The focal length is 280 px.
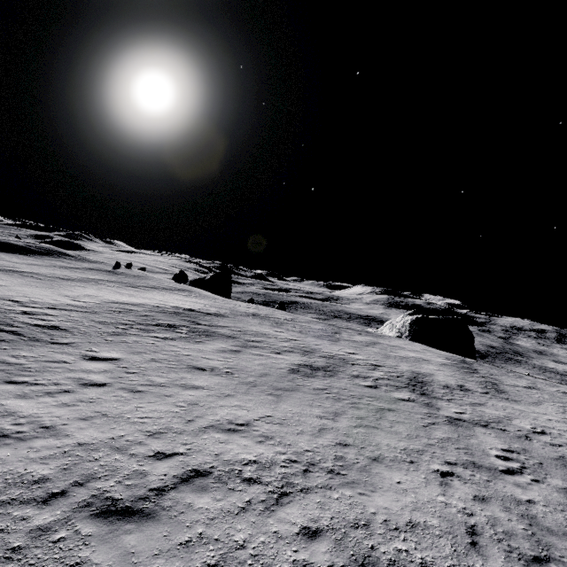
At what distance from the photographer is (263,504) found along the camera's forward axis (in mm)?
6535

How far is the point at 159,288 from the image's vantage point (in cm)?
4694

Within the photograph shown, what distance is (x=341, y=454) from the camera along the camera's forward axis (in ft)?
30.3

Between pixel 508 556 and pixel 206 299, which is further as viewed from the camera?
pixel 206 299

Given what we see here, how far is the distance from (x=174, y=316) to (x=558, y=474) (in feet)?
87.3

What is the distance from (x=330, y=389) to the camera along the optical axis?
51.2ft

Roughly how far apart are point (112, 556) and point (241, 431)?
16.4 feet

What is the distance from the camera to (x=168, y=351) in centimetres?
1666

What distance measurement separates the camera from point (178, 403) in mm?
10609

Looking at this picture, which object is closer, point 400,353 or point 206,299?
point 400,353

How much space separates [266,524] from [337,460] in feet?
11.7

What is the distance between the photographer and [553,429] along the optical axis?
15805 mm

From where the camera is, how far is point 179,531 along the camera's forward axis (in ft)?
18.0

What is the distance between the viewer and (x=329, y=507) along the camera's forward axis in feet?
22.5

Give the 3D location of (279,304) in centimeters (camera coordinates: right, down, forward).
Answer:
(-81, 424, 5769)

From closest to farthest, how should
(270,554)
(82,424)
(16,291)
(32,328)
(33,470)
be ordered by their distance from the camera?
(270,554)
(33,470)
(82,424)
(32,328)
(16,291)

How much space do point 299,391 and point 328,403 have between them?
5.27 feet

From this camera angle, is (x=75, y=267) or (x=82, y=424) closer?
(x=82, y=424)

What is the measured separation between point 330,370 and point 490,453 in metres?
9.37

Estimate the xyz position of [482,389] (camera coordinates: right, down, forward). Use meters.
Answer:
(15.23, 8.10, 21.70)

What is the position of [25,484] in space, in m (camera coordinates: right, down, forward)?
(-5.33, 4.14, 5.85)

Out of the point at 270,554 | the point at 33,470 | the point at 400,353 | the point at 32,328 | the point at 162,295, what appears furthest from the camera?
the point at 162,295

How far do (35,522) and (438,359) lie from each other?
33539mm
